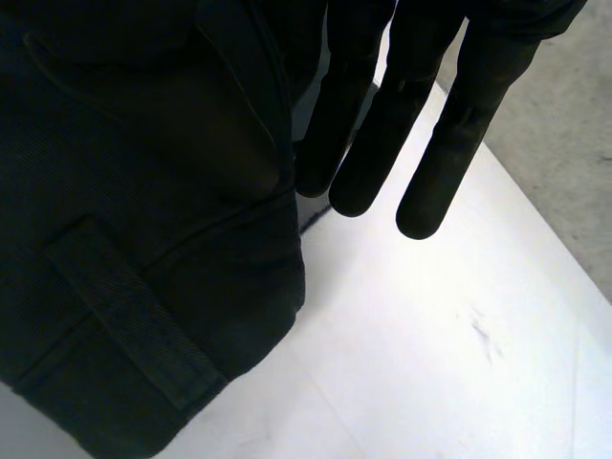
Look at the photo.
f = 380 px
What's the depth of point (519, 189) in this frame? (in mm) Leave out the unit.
589
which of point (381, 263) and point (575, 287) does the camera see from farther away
point (575, 287)
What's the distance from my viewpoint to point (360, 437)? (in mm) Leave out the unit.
179
